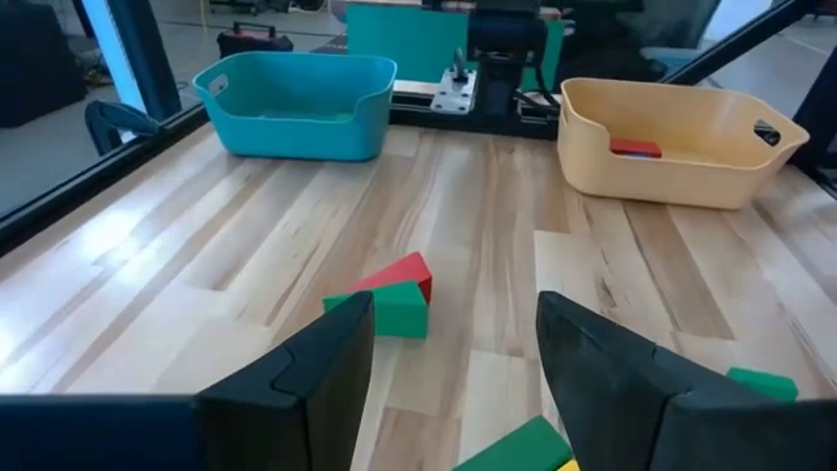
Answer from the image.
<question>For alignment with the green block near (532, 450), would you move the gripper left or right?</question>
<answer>Should be right.</answer>
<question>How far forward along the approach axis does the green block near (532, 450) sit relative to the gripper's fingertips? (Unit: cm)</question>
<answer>Roughly 6 cm.</answer>
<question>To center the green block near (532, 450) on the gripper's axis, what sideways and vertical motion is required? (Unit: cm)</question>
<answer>The gripper should go 4 cm to the right and 11 cm down.</answer>
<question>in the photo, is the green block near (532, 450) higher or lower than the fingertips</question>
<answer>In the photo, the green block near (532, 450) appears lower than the fingertips.</answer>
